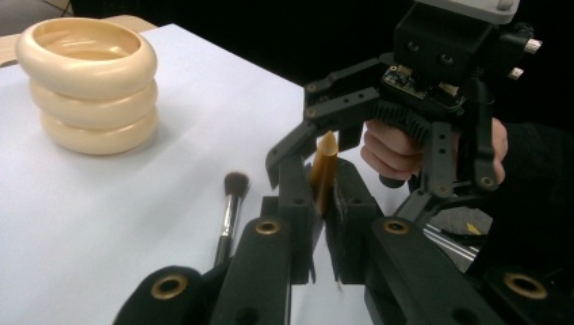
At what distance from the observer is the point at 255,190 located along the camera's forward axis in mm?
314

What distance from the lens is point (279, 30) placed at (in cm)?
85.1

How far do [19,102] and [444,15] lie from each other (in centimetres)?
39.6

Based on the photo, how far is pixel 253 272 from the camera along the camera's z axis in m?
0.057

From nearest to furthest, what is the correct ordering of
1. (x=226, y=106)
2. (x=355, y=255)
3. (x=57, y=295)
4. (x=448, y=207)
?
(x=355, y=255), (x=448, y=207), (x=57, y=295), (x=226, y=106)

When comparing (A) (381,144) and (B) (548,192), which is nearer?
(A) (381,144)

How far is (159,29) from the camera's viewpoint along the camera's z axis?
1.690ft

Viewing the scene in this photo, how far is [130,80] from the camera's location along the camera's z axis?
251mm

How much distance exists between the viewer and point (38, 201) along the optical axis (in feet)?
0.783

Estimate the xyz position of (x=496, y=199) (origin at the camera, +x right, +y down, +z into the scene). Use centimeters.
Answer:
(20.5, 3.6, 28.6)

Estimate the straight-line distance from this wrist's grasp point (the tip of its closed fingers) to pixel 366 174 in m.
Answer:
0.290

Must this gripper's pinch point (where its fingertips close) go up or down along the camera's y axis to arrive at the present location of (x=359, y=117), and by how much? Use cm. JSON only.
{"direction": "up", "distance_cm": 3.7}

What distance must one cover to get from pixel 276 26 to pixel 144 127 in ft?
2.186

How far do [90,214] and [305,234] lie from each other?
0.238 meters

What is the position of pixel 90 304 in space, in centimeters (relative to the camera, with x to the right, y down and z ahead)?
(-13.4, 9.6, 19.9)

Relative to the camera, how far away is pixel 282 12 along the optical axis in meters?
0.819

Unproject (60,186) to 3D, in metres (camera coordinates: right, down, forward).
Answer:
(-0.197, 0.020, 0.253)

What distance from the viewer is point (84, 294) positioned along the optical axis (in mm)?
202

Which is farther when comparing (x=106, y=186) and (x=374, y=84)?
(x=106, y=186)

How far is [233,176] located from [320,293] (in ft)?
0.445

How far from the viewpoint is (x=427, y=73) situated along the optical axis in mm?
180

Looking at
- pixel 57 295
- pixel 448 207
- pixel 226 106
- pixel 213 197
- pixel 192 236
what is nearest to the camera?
pixel 448 207

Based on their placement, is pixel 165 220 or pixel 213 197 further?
pixel 213 197

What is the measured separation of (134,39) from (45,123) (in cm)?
11.3

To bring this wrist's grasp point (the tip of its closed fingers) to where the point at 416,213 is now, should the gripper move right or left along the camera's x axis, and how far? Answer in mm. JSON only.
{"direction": "right", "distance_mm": 51}

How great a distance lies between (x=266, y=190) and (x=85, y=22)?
0.235m

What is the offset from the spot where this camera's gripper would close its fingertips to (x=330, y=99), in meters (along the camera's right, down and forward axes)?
(0.019, -0.049, 0.079)
